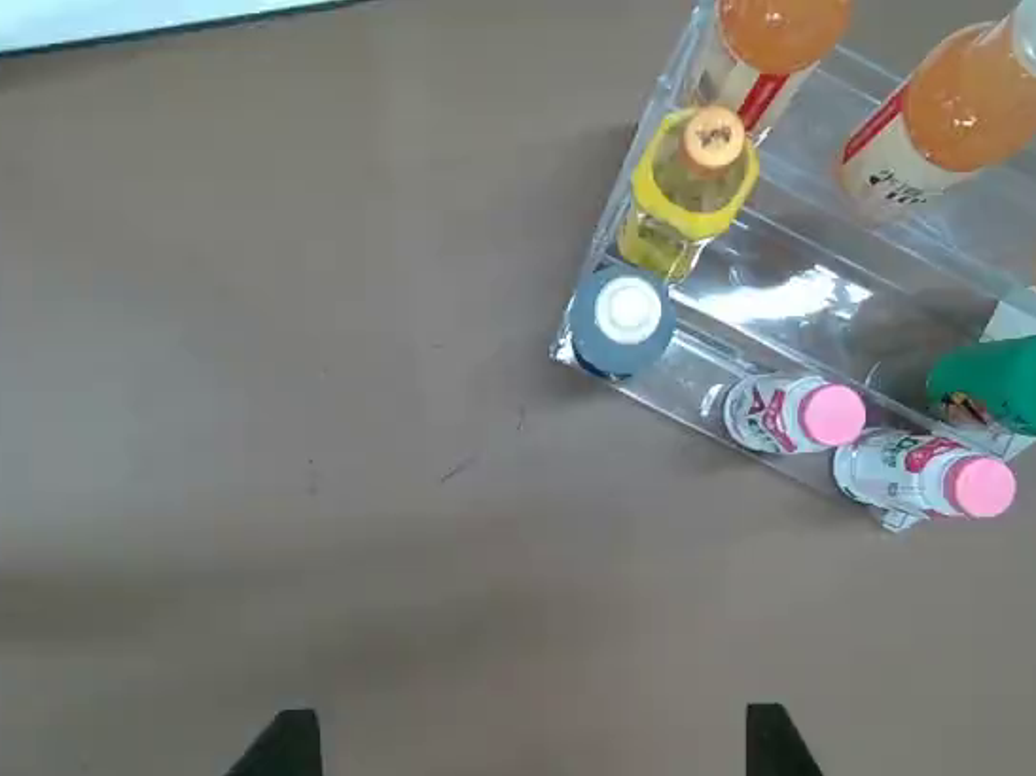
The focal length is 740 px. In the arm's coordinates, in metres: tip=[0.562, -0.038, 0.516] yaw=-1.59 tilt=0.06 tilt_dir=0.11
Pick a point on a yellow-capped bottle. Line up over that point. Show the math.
Yellow-capped bottle: pixel (697, 169)
Going straight down, the gripper lands at: (577, 485)
Gap right in the picture ≈ 0.064 m
Gap up in the picture ≈ 0.179 m
Picture right, in the arm's axes = (cos(yaw), sin(yaw)) = (cos(-1.59), sin(-1.59)) = (-0.019, -1.000)
Picture up, in the arm's axes = (-sin(yaw), cos(yaw)) = (1.000, -0.019)
Move = gap right × picture right + gap up × picture up = 0.064 × (-0.019, -1.000) + 0.179 × (1.000, -0.019) = (0.178, -0.067) m
New position = tip + move = (0.562, -0.038) + (0.178, -0.067) = (0.740, -0.105) m
Distance to move = √(0.178² + (-0.067)²) = 0.190 m
Lined up to begin with (within 0.02 m)? 0.190 ≥ 0.02, so no
